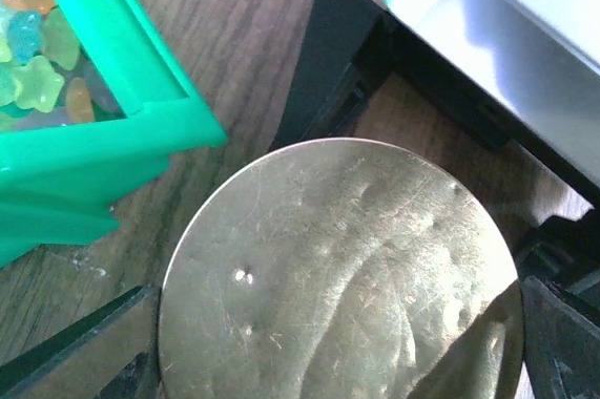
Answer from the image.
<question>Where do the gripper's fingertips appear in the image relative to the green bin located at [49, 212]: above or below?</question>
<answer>Below</answer>
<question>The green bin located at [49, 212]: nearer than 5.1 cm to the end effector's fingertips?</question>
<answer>No</answer>
